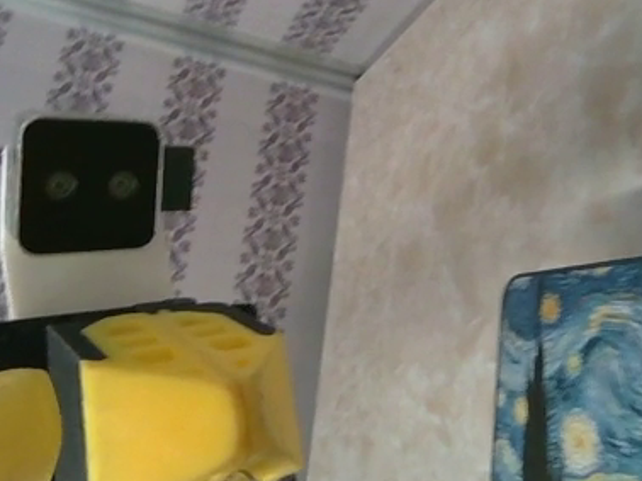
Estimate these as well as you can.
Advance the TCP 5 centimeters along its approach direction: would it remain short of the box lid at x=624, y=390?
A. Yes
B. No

A.

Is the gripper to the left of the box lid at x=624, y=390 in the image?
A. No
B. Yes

B.

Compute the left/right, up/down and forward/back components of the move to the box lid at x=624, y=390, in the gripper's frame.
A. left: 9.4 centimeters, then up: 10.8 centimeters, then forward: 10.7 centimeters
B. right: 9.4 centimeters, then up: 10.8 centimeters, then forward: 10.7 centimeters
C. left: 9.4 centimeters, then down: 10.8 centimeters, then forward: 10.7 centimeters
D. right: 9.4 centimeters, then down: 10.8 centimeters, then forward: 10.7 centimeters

D.

